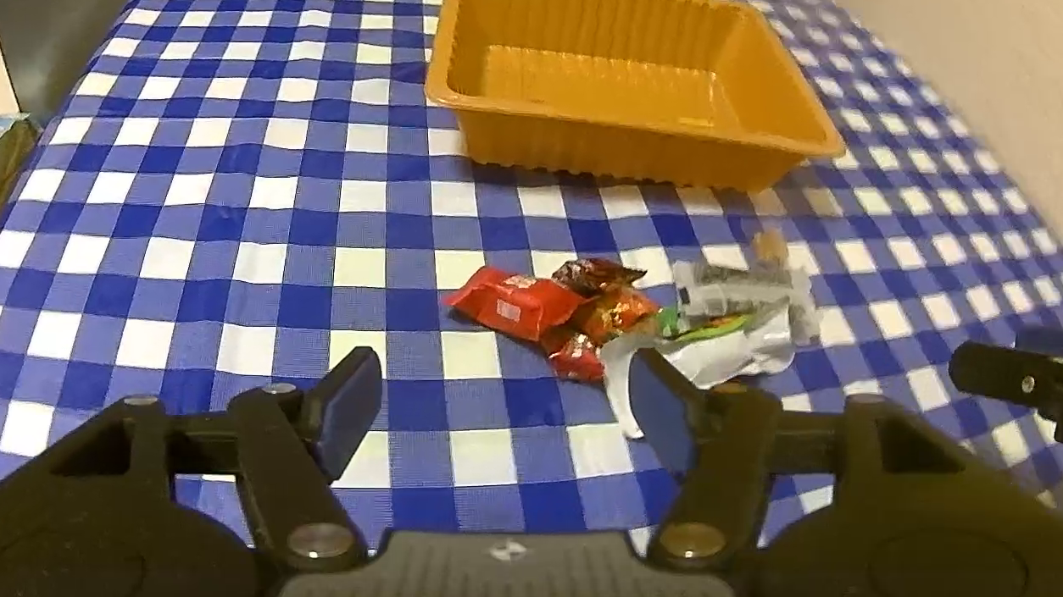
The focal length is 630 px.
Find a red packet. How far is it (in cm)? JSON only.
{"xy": [511, 304], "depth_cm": 30.3}
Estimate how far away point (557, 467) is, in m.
0.268
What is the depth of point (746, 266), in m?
0.378
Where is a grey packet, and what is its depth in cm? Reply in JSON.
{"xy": [735, 284], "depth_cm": 33.4}
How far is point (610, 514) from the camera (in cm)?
25.4
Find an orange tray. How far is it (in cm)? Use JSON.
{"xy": [794, 145], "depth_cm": 36.9}
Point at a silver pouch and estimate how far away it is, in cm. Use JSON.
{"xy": [726, 347], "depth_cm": 30.0}
